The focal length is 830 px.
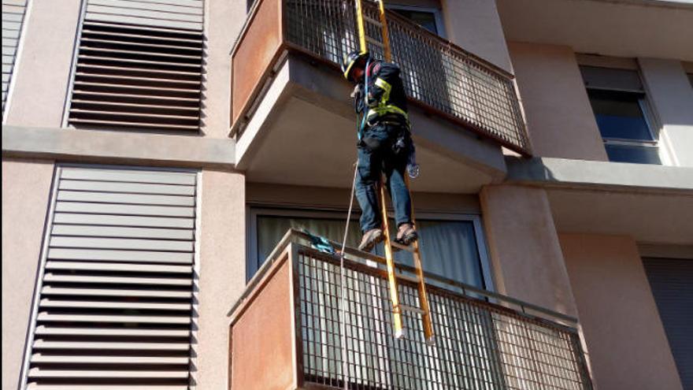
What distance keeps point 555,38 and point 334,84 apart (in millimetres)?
5574

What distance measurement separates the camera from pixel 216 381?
744cm

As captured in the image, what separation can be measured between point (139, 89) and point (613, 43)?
744 centimetres

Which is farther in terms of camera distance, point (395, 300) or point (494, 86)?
point (494, 86)

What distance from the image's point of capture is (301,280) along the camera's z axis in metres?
6.29

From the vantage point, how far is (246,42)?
9195mm

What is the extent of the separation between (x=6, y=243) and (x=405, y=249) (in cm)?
387

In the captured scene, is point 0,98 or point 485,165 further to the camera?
point 485,165

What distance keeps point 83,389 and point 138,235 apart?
5.42 feet

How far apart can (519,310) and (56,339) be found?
15.0 ft

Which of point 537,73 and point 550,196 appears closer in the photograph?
point 550,196

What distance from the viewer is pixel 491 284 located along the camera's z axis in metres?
9.11

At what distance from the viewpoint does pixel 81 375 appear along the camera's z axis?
23.5 feet

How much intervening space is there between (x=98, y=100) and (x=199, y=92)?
111cm

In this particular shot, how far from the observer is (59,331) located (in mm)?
7391

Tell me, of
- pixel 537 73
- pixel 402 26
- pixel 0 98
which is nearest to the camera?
pixel 0 98

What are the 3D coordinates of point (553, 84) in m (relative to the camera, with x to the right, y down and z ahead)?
(3.01, -1.60, 12.09)

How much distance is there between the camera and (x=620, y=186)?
1013 cm

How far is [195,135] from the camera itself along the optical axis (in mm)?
9141

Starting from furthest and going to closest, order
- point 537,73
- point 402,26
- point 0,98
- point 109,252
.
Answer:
1. point 537,73
2. point 402,26
3. point 109,252
4. point 0,98

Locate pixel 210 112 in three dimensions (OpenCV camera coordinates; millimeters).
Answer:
(-1519, -924, 9289)

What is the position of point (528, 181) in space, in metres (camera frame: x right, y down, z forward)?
(2.15, -0.16, 9.80)

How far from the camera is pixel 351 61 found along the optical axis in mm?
7480
